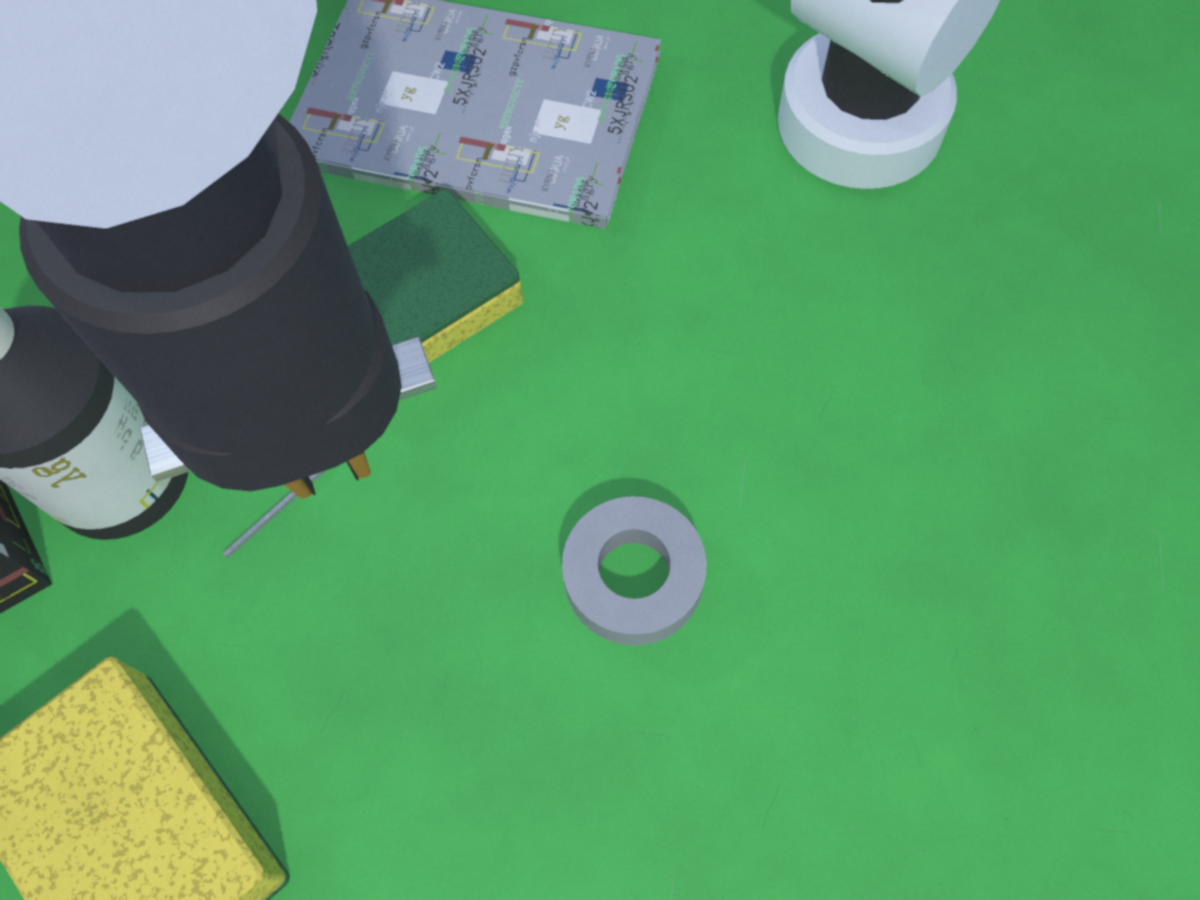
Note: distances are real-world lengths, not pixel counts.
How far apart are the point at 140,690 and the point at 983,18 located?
18.95 inches

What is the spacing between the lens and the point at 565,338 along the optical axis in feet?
1.77

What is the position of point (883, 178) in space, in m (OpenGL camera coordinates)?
(0.148, 0.142, -0.562)

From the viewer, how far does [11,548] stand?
0.47 metres

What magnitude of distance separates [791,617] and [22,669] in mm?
342

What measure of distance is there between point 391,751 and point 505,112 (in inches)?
13.44

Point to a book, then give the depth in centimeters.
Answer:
[479,105], 59.1 centimeters

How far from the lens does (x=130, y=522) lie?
49.1cm

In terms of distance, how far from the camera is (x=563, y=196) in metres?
0.56

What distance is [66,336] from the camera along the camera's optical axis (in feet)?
1.39

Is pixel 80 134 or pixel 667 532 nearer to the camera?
pixel 80 134

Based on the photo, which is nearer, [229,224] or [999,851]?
[229,224]

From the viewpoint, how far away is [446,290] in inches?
20.56

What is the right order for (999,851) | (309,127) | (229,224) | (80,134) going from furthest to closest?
(309,127) > (999,851) > (229,224) > (80,134)

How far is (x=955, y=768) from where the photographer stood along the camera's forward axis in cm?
45.0

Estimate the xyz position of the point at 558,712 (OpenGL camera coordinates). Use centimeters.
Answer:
(-1.8, -11.3, -46.3)

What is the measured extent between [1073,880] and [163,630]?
0.40 meters

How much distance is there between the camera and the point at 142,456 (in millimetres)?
469
